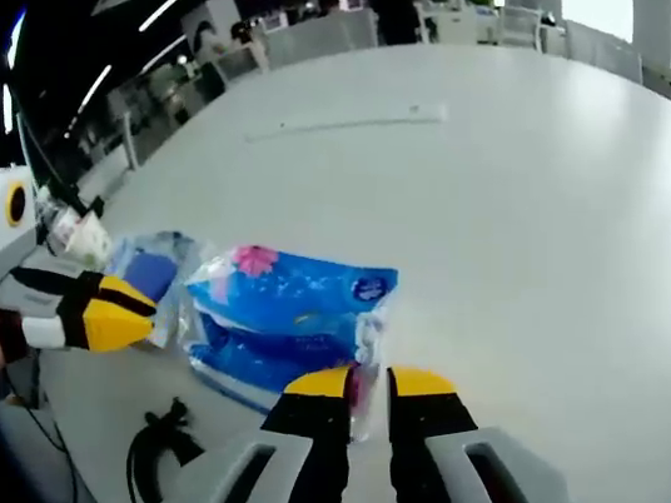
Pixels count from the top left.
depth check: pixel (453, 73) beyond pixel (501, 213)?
Yes
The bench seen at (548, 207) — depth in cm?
About 15.8 centimeters
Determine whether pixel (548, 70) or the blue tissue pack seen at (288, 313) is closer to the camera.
The blue tissue pack seen at (288, 313)
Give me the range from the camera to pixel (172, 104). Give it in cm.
About 328.1 centimeters
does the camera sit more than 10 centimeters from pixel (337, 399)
No
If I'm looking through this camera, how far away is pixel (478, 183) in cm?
About 19.4 centimeters
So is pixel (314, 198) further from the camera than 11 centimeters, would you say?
Yes
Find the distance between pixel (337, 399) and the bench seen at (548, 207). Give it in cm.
About 20.5 centimeters
